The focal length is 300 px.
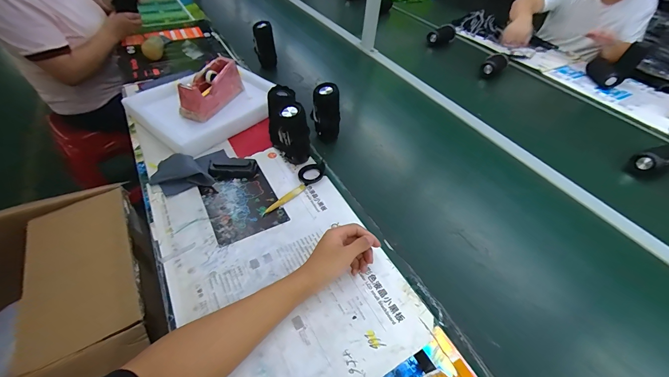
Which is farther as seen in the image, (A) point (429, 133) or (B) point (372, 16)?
(B) point (372, 16)

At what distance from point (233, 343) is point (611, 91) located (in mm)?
1566

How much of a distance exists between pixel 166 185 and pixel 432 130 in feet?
2.819

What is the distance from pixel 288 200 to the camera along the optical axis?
653 mm

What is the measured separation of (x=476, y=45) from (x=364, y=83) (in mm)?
577

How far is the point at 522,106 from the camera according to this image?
4.036 ft

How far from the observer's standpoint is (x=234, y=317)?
16.89 inches

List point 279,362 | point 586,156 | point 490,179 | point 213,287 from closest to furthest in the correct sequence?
point 279,362 → point 213,287 → point 490,179 → point 586,156

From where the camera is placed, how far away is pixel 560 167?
1.217 m

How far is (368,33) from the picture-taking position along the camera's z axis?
126.1cm

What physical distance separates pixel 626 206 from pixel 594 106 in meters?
0.392

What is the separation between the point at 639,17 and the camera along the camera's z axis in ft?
4.310

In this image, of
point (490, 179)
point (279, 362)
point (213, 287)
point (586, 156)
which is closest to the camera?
point (279, 362)

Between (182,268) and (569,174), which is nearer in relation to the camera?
(182,268)

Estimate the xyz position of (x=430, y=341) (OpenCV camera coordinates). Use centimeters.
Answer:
(15.1, 24.1, 46.5)

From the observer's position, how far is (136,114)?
0.839m

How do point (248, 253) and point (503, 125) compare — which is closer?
point (248, 253)

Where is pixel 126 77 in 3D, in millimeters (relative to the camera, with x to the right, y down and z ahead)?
(-833, -446, 1185)

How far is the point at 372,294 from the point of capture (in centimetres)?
51.5

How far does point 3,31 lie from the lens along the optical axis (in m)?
0.878

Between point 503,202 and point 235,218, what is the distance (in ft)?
2.849

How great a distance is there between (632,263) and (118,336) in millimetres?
1294

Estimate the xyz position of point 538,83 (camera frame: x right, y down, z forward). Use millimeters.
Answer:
(813, -419, 1178)
